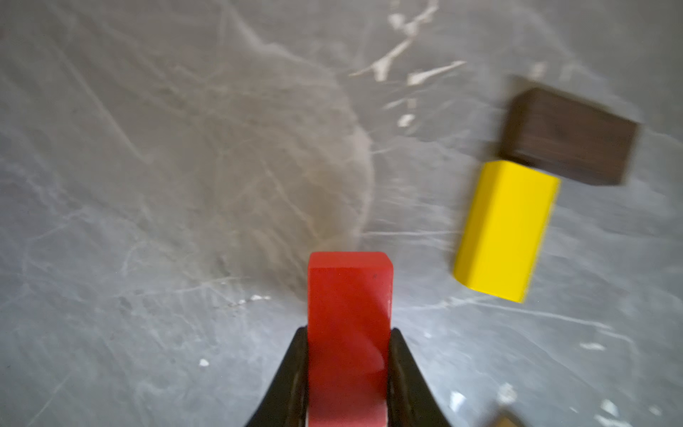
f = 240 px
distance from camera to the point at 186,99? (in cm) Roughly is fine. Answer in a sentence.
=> Relative to the camera, the point at 186,99 sits at a depth of 11 cm.
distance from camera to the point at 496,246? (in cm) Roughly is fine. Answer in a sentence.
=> Relative to the camera, the point at 496,246 sits at a depth of 12 cm.
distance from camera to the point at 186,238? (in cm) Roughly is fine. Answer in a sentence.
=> Relative to the camera, the point at 186,238 sits at a depth of 12 cm.
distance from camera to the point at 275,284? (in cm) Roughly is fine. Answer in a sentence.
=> Relative to the camera, the point at 275,284 sits at a depth of 12 cm.
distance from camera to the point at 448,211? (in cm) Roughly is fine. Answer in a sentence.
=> Relative to the camera, the point at 448,211 sits at a depth of 13 cm.
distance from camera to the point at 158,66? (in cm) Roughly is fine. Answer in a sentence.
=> Relative to the camera, the point at 158,66 sits at a depth of 11 cm.
